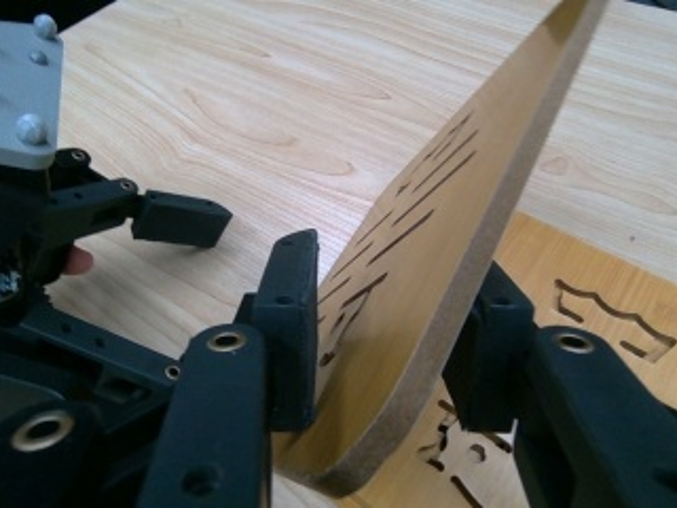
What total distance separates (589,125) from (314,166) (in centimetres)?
15.3

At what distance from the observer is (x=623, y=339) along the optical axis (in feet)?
0.571

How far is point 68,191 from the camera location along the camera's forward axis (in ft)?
0.556

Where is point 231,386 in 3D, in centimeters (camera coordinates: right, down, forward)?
(-1.4, 1.8, 6.2)

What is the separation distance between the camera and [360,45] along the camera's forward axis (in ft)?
1.041

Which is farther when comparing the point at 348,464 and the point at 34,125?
the point at 34,125

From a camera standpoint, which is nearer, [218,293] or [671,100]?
[218,293]

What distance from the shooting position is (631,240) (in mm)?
208

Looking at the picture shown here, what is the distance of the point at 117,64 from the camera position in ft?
1.092

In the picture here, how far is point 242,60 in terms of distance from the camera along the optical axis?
1.051 ft

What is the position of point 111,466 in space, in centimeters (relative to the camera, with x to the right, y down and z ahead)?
(-3.0, 2.8, 6.0)

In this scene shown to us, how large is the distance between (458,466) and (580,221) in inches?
5.15

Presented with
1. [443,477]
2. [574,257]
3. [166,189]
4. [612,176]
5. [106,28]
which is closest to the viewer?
[443,477]

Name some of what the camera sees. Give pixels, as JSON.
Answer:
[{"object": "upright slotted wooden panel", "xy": [460, 212]}]

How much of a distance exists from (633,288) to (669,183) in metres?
0.077

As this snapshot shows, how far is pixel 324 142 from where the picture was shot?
264 mm

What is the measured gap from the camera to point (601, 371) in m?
0.065

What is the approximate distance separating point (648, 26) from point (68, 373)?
0.375 meters
